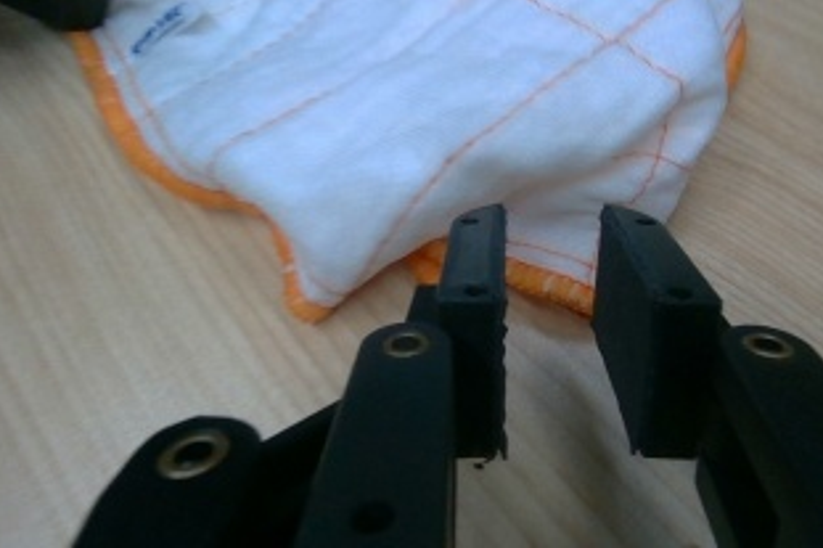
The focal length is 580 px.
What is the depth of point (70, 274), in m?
0.144
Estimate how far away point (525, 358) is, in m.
0.129
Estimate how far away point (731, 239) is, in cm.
14.4
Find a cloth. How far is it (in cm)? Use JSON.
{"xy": [371, 72], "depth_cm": 14.6}
